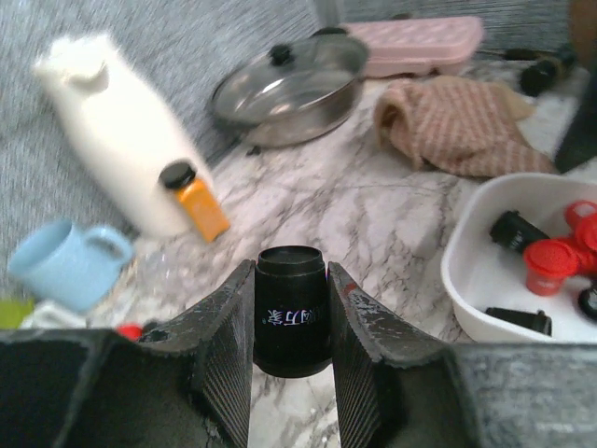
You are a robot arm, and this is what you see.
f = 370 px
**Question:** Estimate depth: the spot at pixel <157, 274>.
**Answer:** 47.4 cm

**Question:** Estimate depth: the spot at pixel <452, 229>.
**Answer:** 39.2 cm

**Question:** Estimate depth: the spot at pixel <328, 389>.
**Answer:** 31.2 cm

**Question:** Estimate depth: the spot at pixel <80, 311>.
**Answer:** 44.9 cm

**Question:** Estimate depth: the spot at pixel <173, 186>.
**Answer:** 42.3 cm

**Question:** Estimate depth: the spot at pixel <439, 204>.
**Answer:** 42.1 cm

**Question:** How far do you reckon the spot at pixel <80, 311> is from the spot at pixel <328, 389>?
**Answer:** 32.8 cm

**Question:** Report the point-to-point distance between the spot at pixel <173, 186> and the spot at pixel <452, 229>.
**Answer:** 31.7 cm

